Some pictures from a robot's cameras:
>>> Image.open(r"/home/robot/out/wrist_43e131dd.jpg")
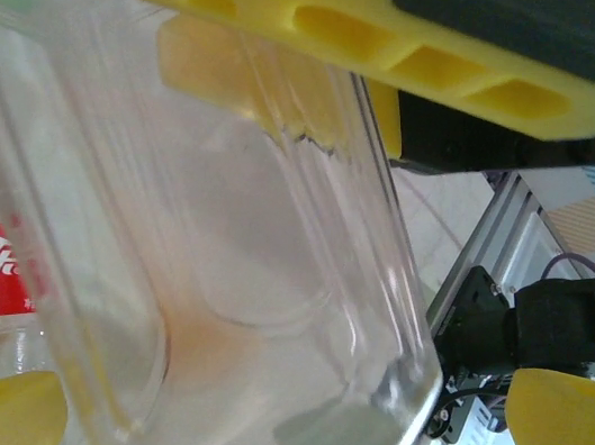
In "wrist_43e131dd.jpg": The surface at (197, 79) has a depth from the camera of 10.4 centimeters.
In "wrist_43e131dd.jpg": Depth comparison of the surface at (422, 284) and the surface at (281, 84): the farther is the surface at (422, 284).
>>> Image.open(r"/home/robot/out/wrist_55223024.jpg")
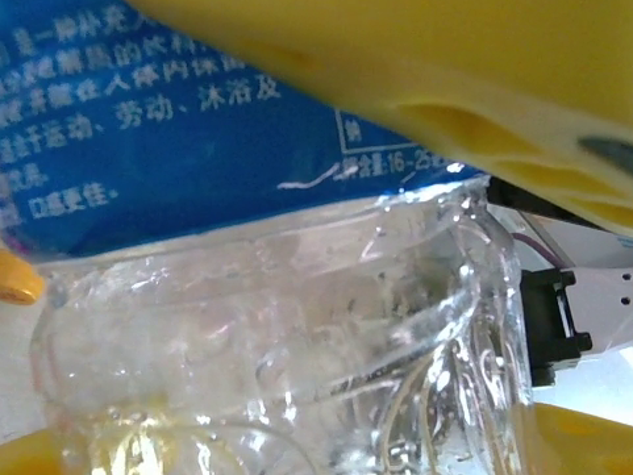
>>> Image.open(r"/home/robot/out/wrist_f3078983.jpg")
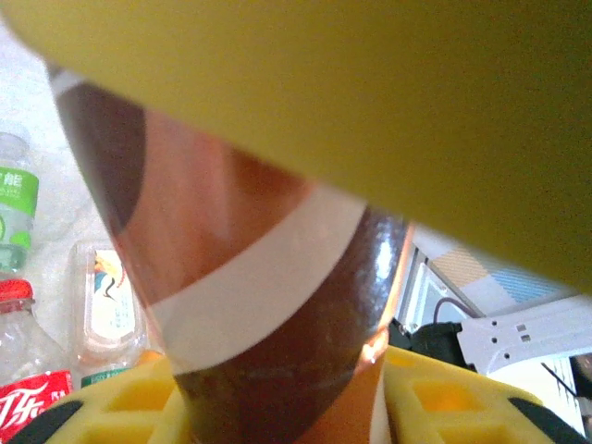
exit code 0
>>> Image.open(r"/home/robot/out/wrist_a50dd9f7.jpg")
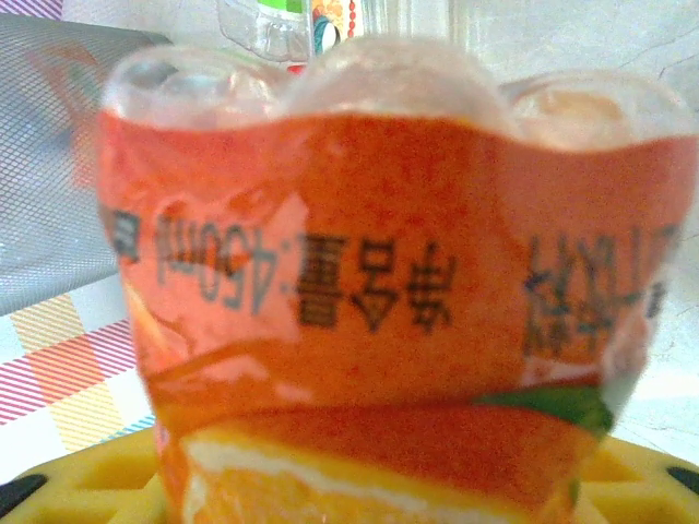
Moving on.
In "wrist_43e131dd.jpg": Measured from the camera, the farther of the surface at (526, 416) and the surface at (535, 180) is the surface at (535, 180).
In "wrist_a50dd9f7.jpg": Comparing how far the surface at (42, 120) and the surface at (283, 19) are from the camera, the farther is the surface at (42, 120).
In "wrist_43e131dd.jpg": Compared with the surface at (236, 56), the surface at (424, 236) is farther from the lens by 39.3 centimeters.
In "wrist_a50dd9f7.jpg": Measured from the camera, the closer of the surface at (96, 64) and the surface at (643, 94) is the surface at (643, 94).
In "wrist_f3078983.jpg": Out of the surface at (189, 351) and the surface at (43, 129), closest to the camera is the surface at (189, 351).
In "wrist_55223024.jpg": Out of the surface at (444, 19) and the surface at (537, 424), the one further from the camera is the surface at (537, 424).
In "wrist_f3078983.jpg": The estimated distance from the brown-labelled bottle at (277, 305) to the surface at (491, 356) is 43.3 centimeters.
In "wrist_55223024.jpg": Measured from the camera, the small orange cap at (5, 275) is 25.5 centimeters away.
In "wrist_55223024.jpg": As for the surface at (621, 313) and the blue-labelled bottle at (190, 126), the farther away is the surface at (621, 313).
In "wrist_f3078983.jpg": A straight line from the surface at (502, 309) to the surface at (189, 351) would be 84.7 centimeters long.
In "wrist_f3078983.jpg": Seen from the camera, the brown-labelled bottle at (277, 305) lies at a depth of 5.4 centimeters.
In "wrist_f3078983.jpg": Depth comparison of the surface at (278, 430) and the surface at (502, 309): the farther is the surface at (502, 309).
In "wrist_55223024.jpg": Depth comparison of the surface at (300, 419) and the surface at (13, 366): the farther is the surface at (13, 366).
